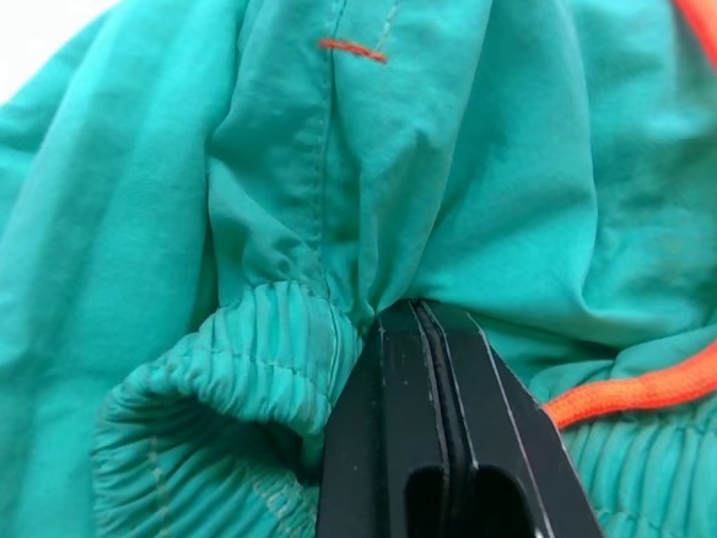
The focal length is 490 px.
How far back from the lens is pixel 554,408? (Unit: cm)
Approximately 7.9 centimetres
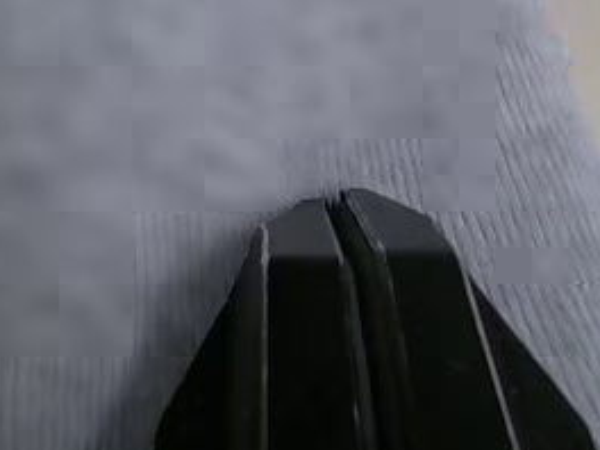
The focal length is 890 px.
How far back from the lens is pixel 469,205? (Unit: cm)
Approximately 10.1 centimetres
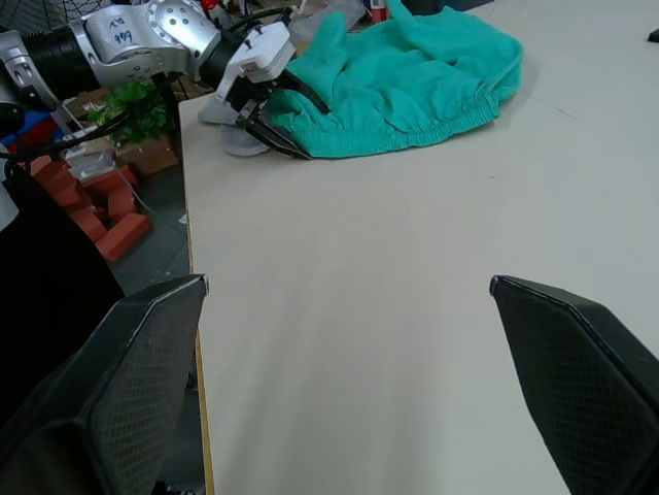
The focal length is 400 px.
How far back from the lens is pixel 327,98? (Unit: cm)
Approximately 44.6 centimetres
